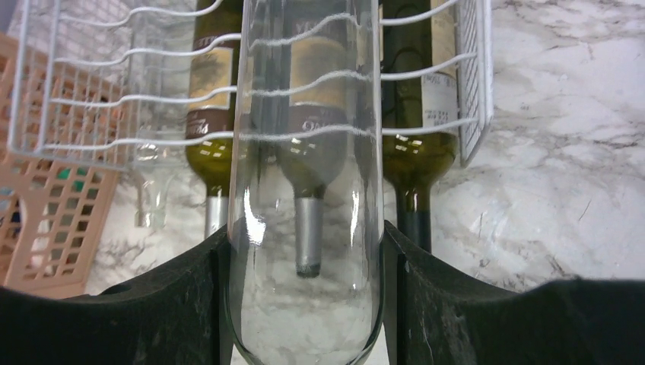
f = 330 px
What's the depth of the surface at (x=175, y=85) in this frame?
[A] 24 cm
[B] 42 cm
B
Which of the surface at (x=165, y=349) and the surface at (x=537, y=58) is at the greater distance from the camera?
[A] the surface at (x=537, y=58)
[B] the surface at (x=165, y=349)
A
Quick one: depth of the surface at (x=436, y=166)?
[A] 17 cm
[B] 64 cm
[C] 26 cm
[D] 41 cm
C
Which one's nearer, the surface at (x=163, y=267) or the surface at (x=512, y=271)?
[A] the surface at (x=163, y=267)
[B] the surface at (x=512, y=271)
A
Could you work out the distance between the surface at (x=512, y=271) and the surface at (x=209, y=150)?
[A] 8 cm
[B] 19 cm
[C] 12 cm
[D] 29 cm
D
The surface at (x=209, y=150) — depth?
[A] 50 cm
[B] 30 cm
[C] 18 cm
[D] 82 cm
B
